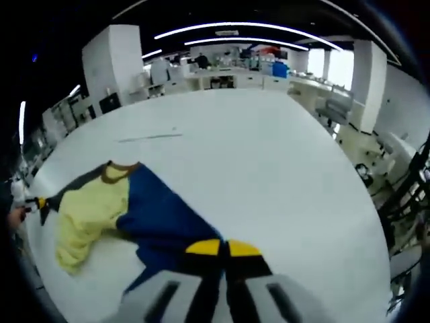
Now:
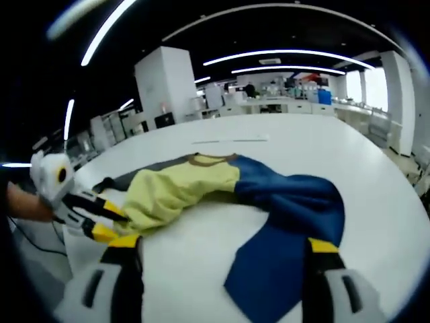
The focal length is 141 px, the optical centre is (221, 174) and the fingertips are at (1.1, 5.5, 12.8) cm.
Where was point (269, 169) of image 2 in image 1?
[163, 187]
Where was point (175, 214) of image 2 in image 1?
[83, 253]
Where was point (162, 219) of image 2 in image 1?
[76, 257]
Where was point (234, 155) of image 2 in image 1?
[136, 165]
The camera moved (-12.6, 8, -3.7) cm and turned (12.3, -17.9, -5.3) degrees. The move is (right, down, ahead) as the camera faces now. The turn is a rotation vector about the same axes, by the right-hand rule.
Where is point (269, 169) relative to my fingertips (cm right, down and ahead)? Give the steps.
Same point in image 1: (163, 187)
Lens distortion: too large to triangulate
Estimated depth ≈ 26.9 cm
Right of the camera ≈ 9.6 cm
Down from the camera ≈ -0.9 cm
From the fingertips = (right, down, depth) − fingertips = (9.6, -0.9, 26.9) − (1.1, 5.5, 12.8) = (8.5, -6.4, 14.1) cm
Between the fingers? no
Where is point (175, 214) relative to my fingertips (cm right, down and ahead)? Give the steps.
Same point in image 1: (83, 253)
Lens distortion: too large to triangulate
Estimated depth ≈ 19.4 cm
Right of the camera ≈ -6.7 cm
Down from the camera ≈ 5.9 cm
From the fingertips = (right, down, depth) − fingertips = (-6.7, 5.9, 19.4) − (1.1, 5.5, 12.8) = (-7.8, 0.4, 6.6) cm
Between the fingers? no
